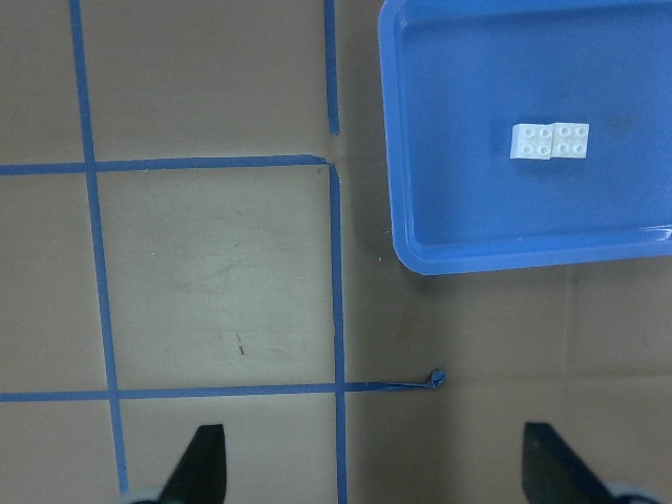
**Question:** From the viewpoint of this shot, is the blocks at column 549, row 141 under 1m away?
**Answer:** Yes

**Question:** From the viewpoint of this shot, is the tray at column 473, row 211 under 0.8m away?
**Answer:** Yes

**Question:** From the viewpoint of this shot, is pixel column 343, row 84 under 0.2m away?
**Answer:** No

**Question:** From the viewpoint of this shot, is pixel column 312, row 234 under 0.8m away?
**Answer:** Yes

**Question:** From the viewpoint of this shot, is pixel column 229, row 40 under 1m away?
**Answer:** Yes

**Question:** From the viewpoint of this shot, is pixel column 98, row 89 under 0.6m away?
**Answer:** Yes

